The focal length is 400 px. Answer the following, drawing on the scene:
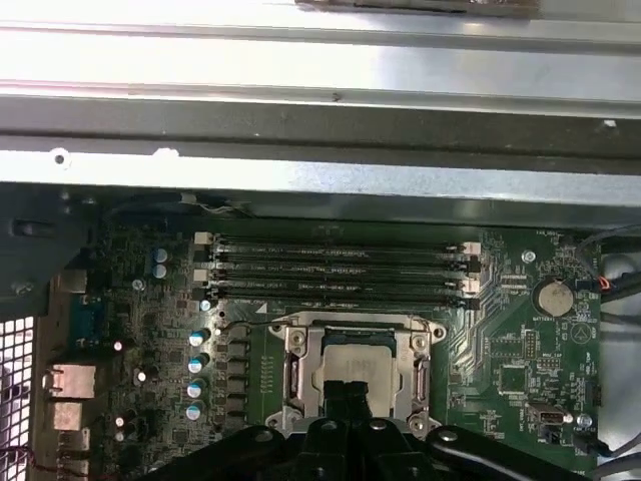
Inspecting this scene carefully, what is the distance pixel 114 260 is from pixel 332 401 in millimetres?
162

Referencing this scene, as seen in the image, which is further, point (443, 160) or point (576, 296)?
point (576, 296)

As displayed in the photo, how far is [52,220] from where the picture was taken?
0.532ft

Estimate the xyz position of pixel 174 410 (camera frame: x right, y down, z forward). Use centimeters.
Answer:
(-8.3, 9.6, 22.9)

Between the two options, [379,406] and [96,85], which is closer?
[379,406]

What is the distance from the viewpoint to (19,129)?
8.3 cm

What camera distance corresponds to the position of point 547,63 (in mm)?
259

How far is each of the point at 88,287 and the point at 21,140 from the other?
0.477 ft

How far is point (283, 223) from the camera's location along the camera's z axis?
9.14 inches

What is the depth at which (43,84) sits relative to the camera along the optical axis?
0.256 m

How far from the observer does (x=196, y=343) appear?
0.730 ft

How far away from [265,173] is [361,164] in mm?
20

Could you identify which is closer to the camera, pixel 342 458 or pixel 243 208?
pixel 342 458

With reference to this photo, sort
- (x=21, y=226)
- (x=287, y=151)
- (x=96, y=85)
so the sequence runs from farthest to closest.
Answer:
(x=96, y=85) > (x=21, y=226) > (x=287, y=151)

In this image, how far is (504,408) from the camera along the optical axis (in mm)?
230

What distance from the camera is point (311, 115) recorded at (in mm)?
83

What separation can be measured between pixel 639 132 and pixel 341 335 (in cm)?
17.1

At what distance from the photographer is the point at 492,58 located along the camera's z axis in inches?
10.22

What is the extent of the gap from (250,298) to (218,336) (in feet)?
0.095

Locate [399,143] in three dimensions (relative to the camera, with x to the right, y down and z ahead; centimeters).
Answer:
(1.7, -2.1, 8.3)

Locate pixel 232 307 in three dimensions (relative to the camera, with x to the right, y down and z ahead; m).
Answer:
(-0.049, 0.036, 0.231)

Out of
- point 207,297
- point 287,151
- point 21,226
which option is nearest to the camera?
point 287,151

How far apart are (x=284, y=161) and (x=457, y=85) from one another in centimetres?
21.9
